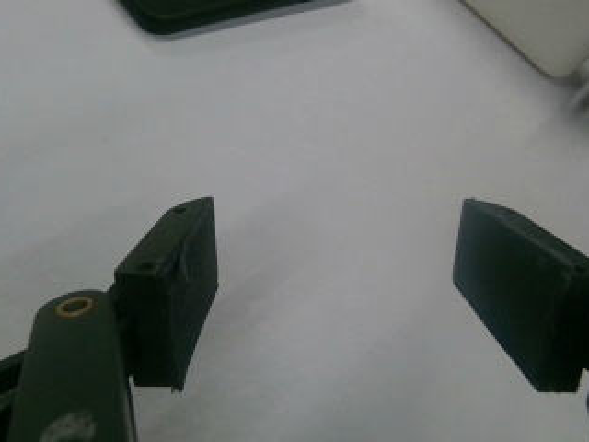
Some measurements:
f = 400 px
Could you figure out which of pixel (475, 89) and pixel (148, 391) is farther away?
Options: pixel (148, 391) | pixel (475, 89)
pixel (475, 89)
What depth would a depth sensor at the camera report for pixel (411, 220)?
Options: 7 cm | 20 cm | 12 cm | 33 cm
20 cm
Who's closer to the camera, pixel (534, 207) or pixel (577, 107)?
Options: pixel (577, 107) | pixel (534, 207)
pixel (534, 207)
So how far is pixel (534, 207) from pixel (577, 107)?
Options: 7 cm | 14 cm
14 cm
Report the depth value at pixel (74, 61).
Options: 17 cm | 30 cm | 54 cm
17 cm
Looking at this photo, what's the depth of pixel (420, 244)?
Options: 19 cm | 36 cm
19 cm
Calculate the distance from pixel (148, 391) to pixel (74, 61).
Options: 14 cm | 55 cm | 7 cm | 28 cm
14 cm
